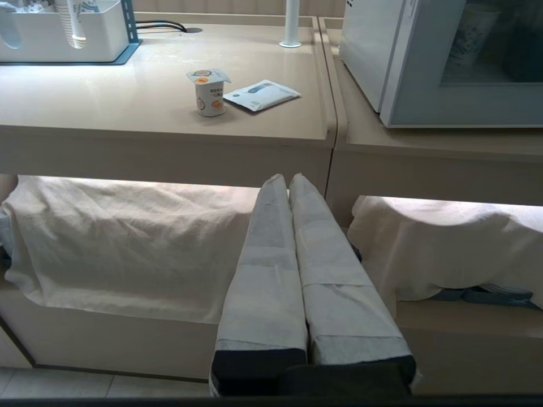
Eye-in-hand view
1. Does point <490, 371> lie farther from the camera than point <111, 24>? (yes/no)
yes
2. Point <204, 252> — depth, in cm? Use a full sentence.
Along the camera's viewing axis, point <204, 252> is 86.5 cm out.
3. Find the distance between point <242, 17> and point <111, 24>. [cm] Use a full sentence.
Point <242, 17> and point <111, 24> are 43.6 cm apart.
4. Need depth of point <153, 250> from the camera. [cm] Use a full sentence.
The z-distance from the camera to point <153, 250> is 87.7 cm.
